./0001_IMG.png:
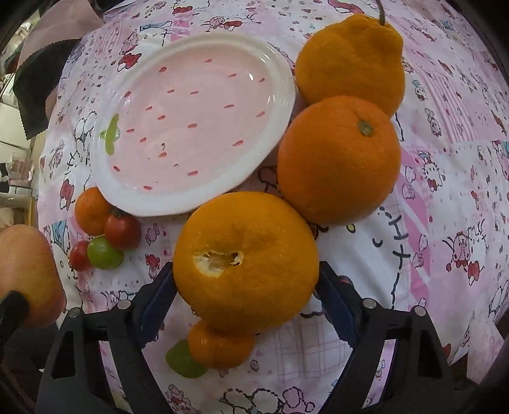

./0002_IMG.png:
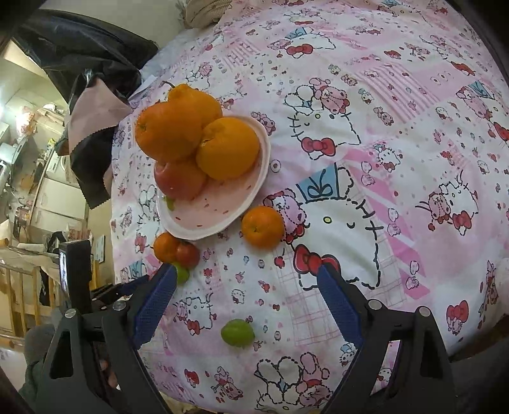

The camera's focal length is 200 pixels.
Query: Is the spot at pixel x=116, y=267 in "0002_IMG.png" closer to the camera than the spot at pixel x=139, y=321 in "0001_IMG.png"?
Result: no
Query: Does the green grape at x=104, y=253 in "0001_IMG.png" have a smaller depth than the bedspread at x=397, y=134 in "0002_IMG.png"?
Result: yes
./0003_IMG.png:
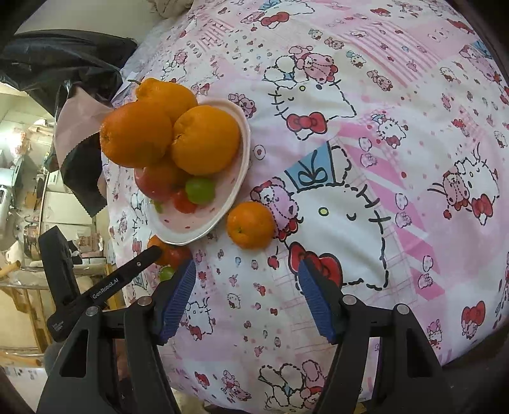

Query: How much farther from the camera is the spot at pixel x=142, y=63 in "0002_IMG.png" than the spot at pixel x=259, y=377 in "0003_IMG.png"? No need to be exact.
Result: 76cm
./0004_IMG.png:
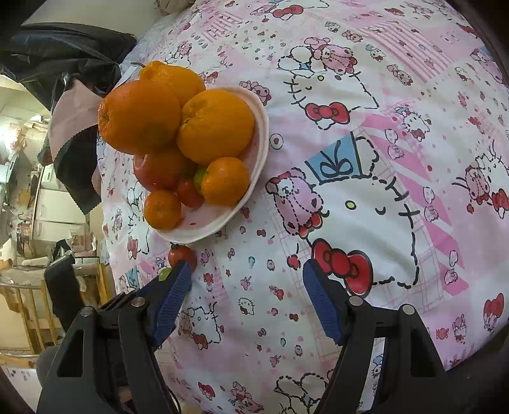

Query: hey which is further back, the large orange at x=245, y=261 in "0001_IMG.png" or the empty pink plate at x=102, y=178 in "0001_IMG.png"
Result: the empty pink plate
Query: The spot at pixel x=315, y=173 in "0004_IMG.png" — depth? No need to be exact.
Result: 16cm
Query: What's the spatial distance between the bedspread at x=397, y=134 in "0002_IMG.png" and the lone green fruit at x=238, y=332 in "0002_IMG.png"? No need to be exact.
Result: 28cm
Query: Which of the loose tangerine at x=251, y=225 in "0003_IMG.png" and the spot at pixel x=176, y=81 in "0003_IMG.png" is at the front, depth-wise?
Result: the loose tangerine at x=251, y=225 in "0003_IMG.png"
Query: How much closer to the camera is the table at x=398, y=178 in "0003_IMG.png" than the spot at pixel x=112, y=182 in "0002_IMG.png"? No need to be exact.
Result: 37cm
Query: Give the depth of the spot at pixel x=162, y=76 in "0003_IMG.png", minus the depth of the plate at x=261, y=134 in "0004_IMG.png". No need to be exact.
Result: 20cm
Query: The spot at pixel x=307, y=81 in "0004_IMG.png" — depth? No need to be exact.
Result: 17cm
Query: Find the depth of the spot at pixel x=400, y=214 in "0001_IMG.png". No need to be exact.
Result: 11cm
